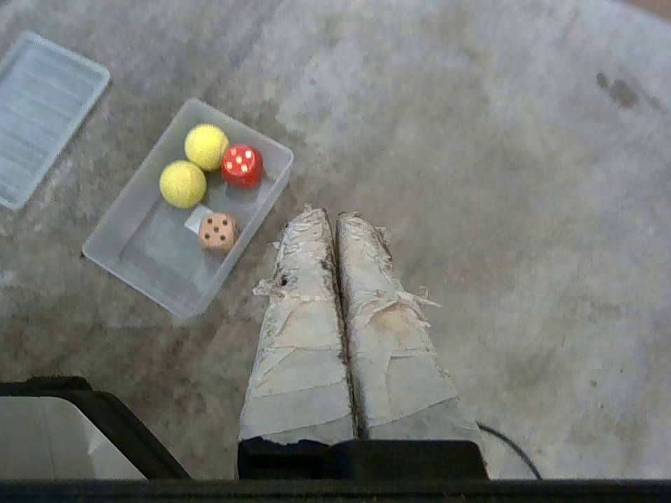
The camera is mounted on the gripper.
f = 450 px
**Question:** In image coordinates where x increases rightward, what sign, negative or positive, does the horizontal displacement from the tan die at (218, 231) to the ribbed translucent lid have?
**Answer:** Negative

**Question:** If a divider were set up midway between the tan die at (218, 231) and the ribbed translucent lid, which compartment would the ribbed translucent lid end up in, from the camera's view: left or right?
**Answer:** Left

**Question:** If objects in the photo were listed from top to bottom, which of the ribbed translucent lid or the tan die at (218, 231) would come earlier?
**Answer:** The ribbed translucent lid

